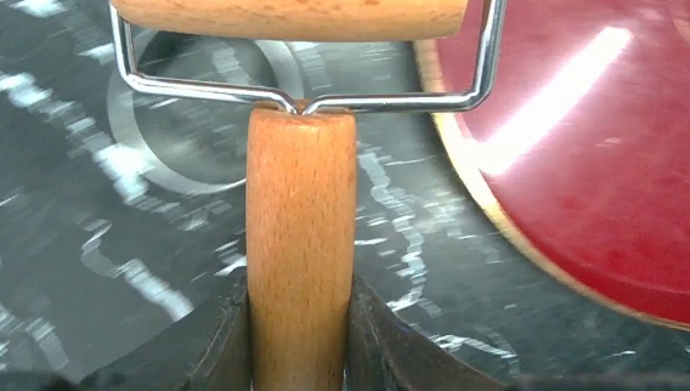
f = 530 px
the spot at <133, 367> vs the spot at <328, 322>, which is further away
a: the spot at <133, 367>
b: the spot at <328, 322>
b

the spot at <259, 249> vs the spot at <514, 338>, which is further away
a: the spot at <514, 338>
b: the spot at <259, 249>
a

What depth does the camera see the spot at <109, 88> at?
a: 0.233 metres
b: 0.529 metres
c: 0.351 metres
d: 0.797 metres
a

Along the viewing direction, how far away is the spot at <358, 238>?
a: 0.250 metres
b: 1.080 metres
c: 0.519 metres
a

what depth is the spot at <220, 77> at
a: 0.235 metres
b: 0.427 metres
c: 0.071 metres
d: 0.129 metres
a

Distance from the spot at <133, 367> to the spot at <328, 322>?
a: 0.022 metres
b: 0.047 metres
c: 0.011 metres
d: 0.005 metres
b

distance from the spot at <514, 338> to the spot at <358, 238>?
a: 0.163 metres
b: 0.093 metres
b

